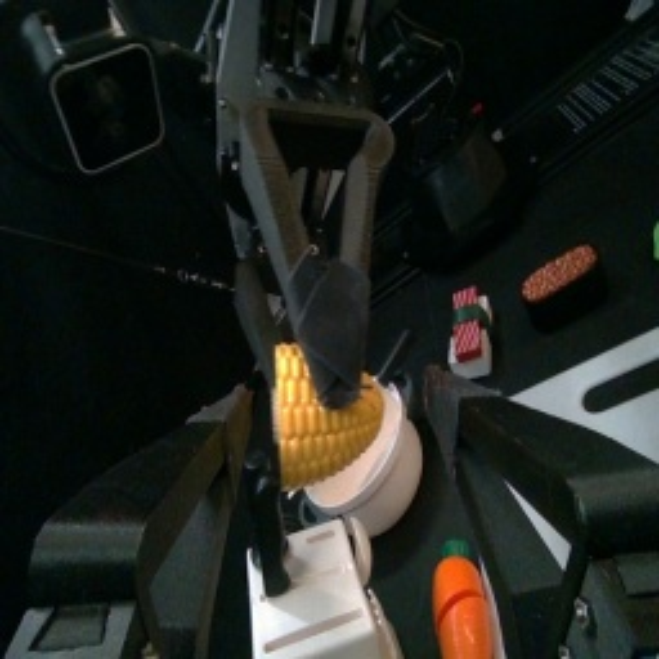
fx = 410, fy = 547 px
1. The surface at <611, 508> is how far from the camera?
roughly 72 mm
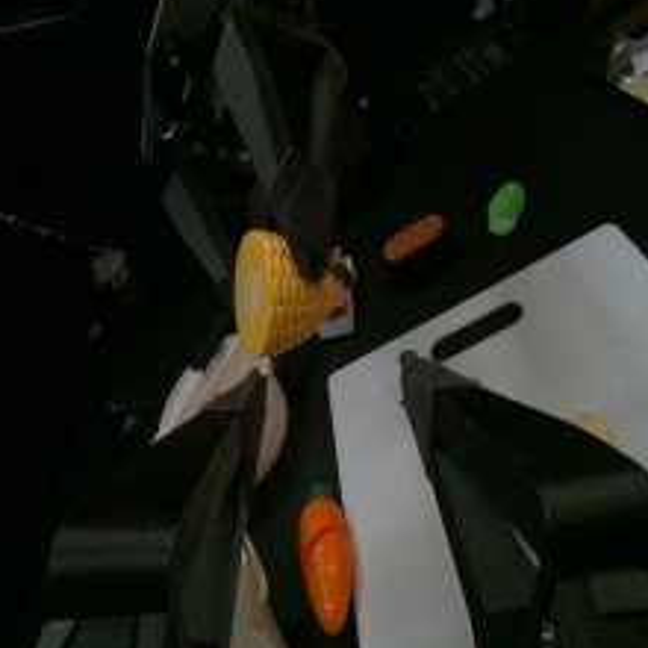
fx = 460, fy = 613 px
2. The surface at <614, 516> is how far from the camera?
roughly 72 mm
